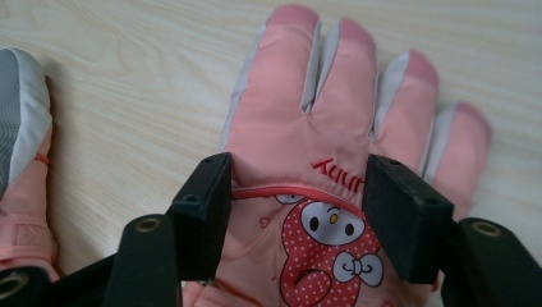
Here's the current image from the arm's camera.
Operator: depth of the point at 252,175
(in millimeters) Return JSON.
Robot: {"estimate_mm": 104}
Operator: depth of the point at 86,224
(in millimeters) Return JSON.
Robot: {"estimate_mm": 154}
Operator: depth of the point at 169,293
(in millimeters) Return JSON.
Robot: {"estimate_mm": 48}
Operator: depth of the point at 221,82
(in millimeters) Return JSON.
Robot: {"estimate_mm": 171}
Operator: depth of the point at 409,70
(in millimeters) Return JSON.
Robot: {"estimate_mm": 113}
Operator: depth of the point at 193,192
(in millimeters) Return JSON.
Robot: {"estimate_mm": 73}
